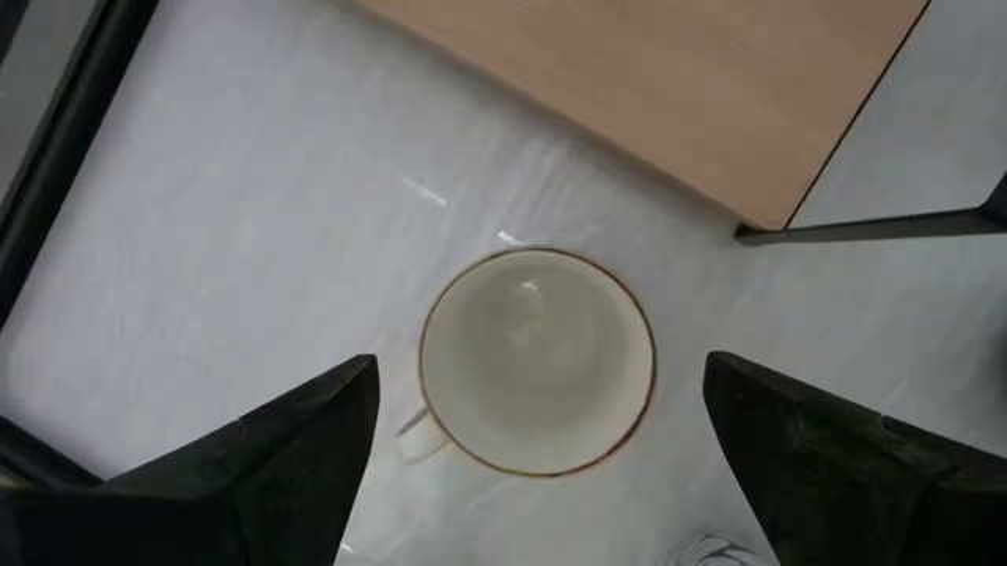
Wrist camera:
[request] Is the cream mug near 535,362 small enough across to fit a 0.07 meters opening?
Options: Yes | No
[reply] No
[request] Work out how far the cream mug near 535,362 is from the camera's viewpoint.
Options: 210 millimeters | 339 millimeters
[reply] 210 millimeters
